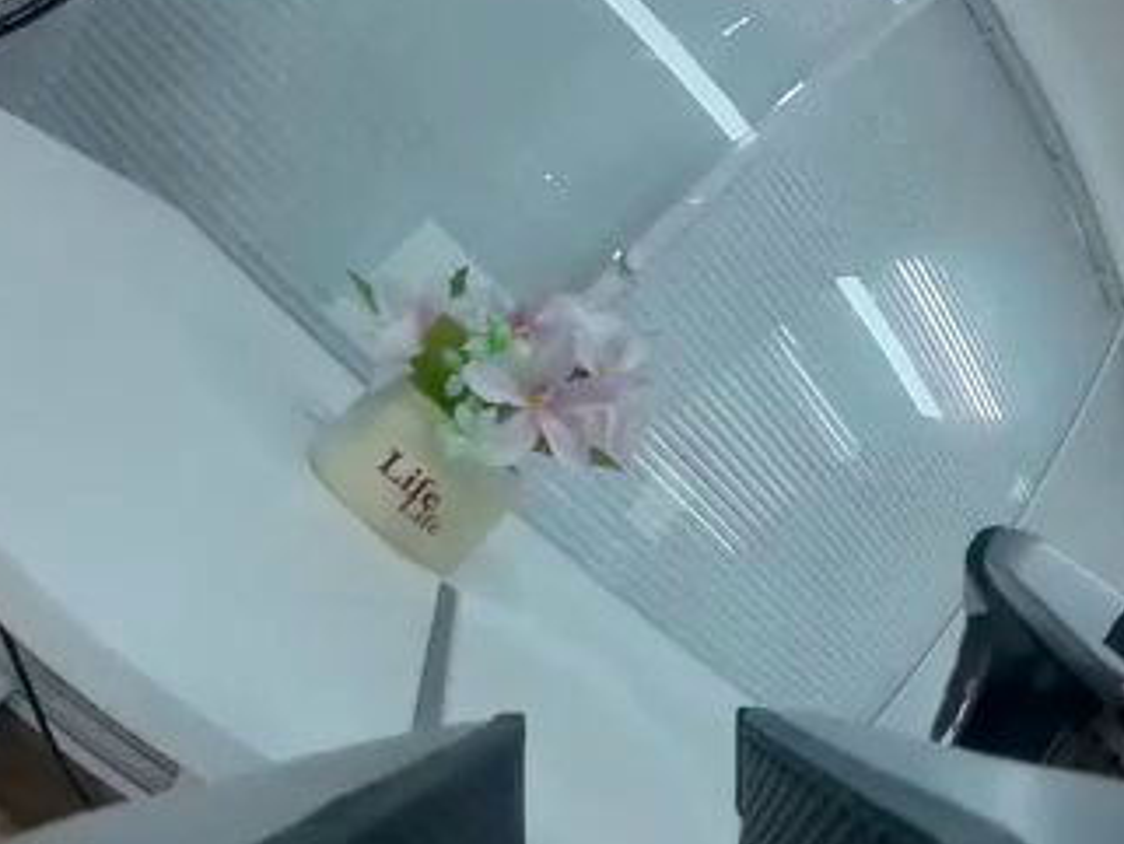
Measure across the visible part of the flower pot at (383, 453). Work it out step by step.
Physical size ~ 11.0 cm
Edge pixels: (342, 414), (484, 539)
Size in the image = sqrt((484 - 342)**2 + (539 - 414)**2) = 189 px
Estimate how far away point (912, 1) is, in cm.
80.4
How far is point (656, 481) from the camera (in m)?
0.83
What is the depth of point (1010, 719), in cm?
18.5
